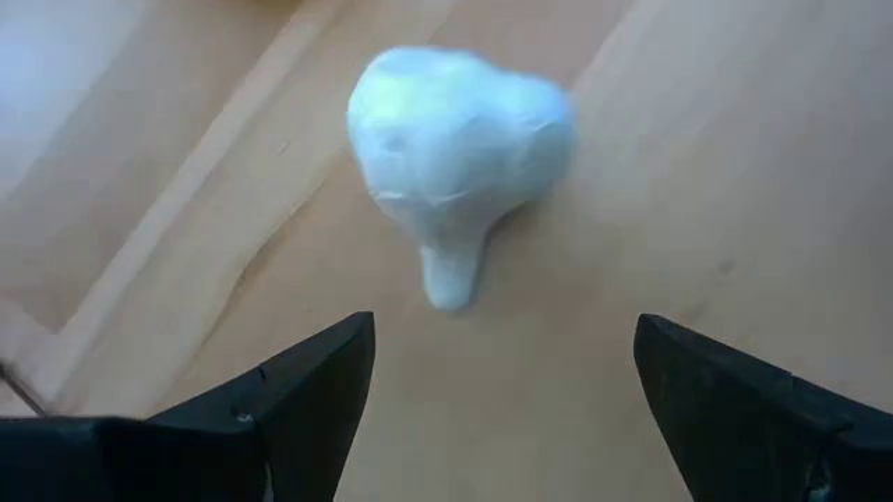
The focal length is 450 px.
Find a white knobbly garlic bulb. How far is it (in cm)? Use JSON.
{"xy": [459, 140], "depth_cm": 9.7}
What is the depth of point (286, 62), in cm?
15.4
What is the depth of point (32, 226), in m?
0.160
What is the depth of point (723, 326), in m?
0.139
